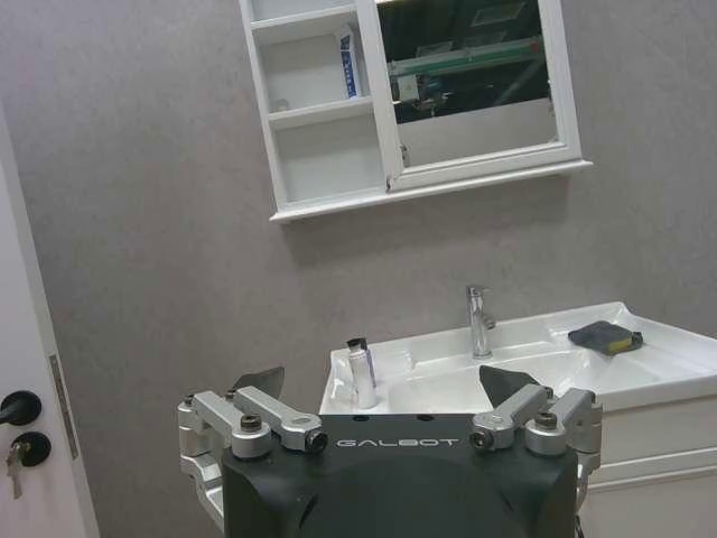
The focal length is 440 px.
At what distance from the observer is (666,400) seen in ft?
2.34

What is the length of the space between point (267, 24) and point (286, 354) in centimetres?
84.7

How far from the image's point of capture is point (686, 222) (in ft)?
3.91

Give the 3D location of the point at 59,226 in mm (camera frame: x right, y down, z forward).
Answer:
(-816, -134, 1193)

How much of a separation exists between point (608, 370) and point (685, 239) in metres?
0.48

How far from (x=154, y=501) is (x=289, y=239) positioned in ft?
2.85

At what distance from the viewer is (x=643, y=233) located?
1.19m

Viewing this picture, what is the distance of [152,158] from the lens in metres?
1.17

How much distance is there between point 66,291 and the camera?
1.21 meters

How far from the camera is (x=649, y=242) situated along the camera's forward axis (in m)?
1.20

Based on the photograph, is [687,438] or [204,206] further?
[204,206]

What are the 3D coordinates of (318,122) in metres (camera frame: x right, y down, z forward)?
(-0.107, -0.405, 1.164)

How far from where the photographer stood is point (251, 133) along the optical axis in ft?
3.83

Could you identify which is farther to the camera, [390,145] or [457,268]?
[457,268]

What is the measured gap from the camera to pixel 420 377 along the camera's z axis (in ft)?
3.64

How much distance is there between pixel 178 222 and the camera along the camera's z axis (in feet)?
3.91

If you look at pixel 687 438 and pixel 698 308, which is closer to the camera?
pixel 687 438

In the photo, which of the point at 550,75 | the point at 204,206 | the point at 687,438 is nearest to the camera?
the point at 687,438

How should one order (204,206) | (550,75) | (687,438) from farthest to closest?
(204,206) > (550,75) > (687,438)

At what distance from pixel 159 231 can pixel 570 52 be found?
1192 millimetres

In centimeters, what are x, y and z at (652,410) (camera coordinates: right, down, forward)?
(48.7, 22.4, 72.5)

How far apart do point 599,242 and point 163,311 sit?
1216mm

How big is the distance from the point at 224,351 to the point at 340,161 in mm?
611
